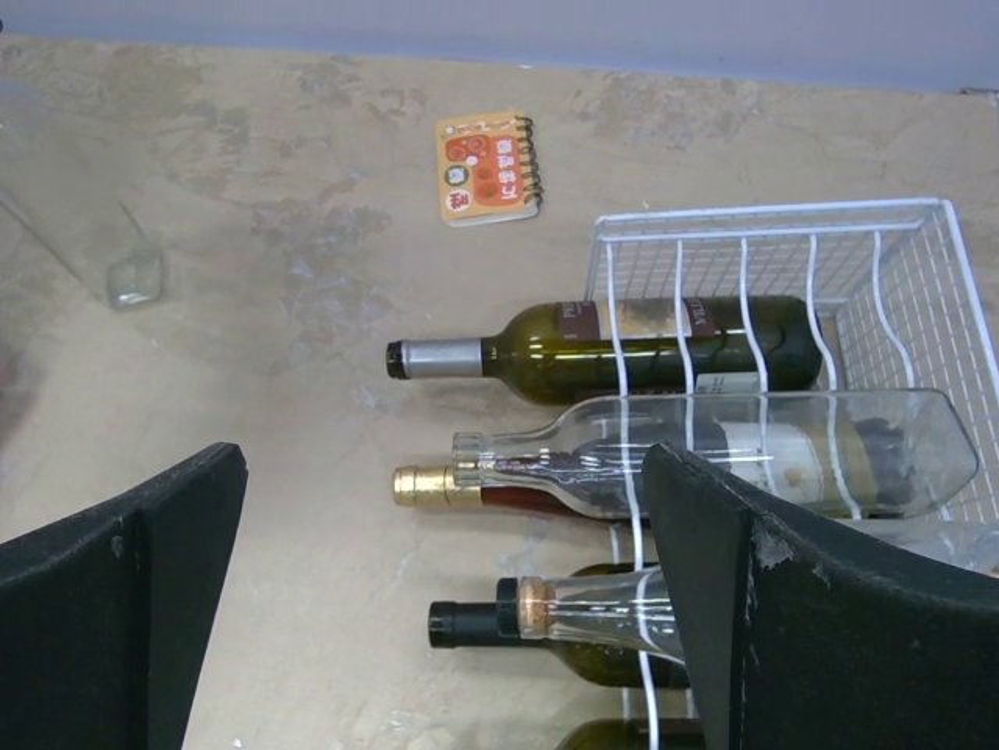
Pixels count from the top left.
<question>Wider than 0.15 metres? I mean the small orange spiral notebook. (yes/no)</question>
<answer>no</answer>
<question>In this picture, how far from the camera is the small orange spiral notebook? Use a full sentence.</question>
<answer>The small orange spiral notebook sits 0.582 metres from the camera.</answer>
<question>Tell me which of the wine rack and the bottle near 862,453 is more distant from the lens. Use a full sentence.</question>
<answer>Measured from the camera, the farther of the wine rack and the bottle near 862,453 is the wine rack.</answer>
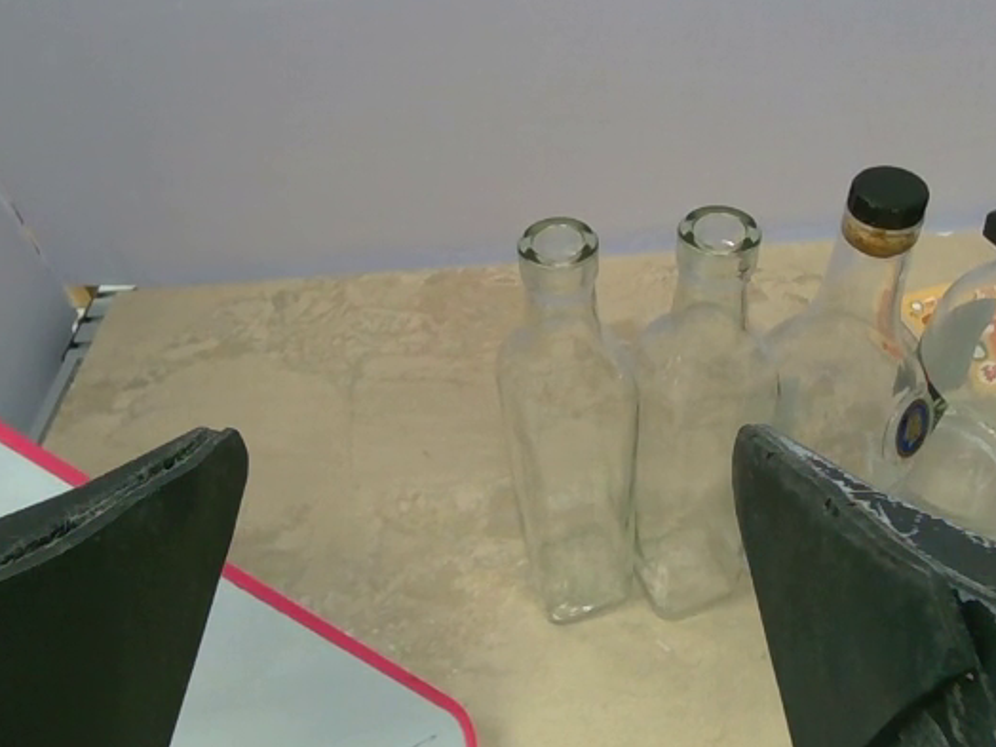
<question>Wider than 0.07 metres? I mean the black cap near 886,202. (yes/no)</question>
<answer>no</answer>
<question>In this picture, how far from the camera is the black cap near 886,202? Use a full sentence.</question>
<answer>The black cap near 886,202 sits 0.307 metres from the camera.</answer>
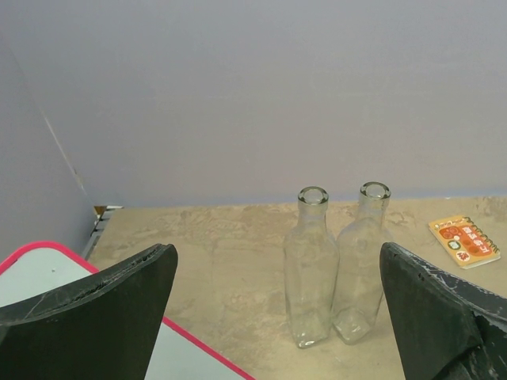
<question>In this picture, how far from the camera is the small orange spiral notebook? Use a full sentence.</question>
<answer>The small orange spiral notebook sits 0.596 metres from the camera.</answer>
